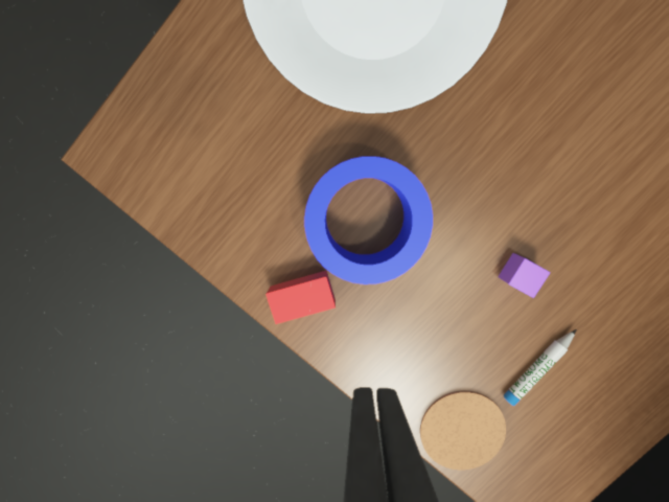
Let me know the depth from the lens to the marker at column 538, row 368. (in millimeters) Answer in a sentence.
From where the picture was taken, the marker at column 538, row 368 is about 430 mm away.

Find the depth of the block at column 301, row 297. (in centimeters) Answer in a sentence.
Measured from the camera, the block at column 301, row 297 is 40.3 cm away.

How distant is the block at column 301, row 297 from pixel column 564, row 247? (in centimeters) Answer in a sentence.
The distance from pixel column 564, row 247 to the block at column 301, row 297 is 26.3 cm.

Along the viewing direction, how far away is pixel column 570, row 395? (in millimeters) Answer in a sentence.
Along the camera's viewing axis, pixel column 570, row 395 is 449 mm out.

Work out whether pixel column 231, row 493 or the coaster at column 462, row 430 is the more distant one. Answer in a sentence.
Measured from the camera, the farther of pixel column 231, row 493 and the coaster at column 462, row 430 is pixel column 231, row 493.

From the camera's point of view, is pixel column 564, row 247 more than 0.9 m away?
no

